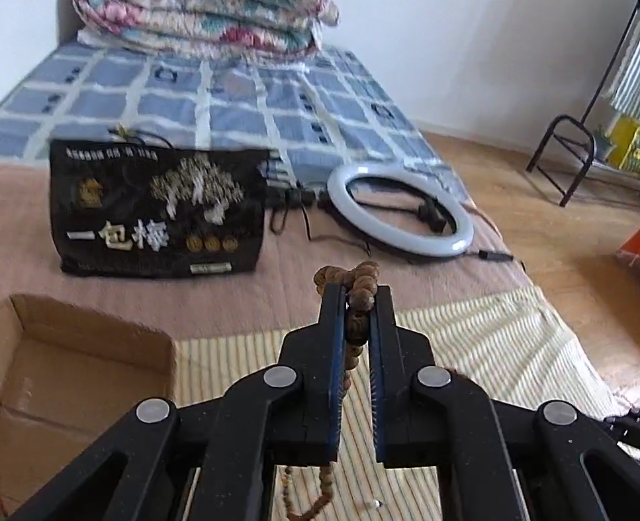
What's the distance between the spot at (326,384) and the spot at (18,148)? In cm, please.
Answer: 69.1
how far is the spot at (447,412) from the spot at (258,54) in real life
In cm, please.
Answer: 114.4
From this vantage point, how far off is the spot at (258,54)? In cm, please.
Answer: 102.7
